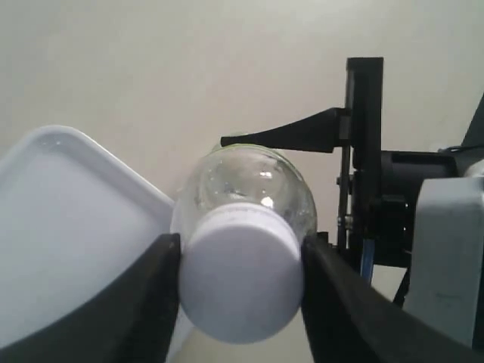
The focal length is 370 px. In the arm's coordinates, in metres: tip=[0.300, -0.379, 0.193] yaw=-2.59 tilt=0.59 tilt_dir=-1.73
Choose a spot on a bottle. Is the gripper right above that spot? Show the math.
Bottle: at (244, 213)
Where the gripper would land: (245, 263)
Error right in the image ≈ -0.007 m
Error up in the image ≈ 0.017 m
Image right, in the arm's axes = (cos(yaw), sin(yaw)) = (cos(-2.59), sin(-2.59)) = (-0.852, -0.524)
Image up, in the arm's axes = (-sin(yaw), cos(yaw)) = (0.524, -0.852)
Move = error right * image right + error up * image up = -0.007 * (-0.852, -0.524) + 0.017 * (0.524, -0.852) = (0.015, -0.011) m
Target = tip + move = (0.300, -0.379) + (0.015, -0.011) = (0.315, -0.390) m
Length of the move = sqrt(0.015^2 + (-0.011)^2) = 0.019 m
Lined up (within 0.02 m)? 0.019 < 0.02, so yes
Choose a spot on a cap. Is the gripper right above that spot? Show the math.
Cap: at (240, 268)
Where the gripper would land: (245, 263)
Error right in the image ≈ -0.010 m
Error up in the image ≈ 0.003 m
Image right, in the arm's axes = (cos(yaw), sin(yaw)) = (cos(-2.59), sin(-2.59)) = (-0.852, -0.524)
Image up, in the arm's axes = (-sin(yaw), cos(yaw)) = (0.524, -0.852)
Move = error right * image right + error up * image up = -0.010 * (-0.852, -0.524) + 0.003 * (0.524, -0.852) = (0.010, 0.003) m
Target = tip + move = (0.300, -0.379) + (0.010, 0.003) = (0.310, -0.376) m
Length of the move = sqrt(0.010^2 + 0.003^2) = 0.010 m
Lined up (within 0.02 m)? 0.010 < 0.02, so yes
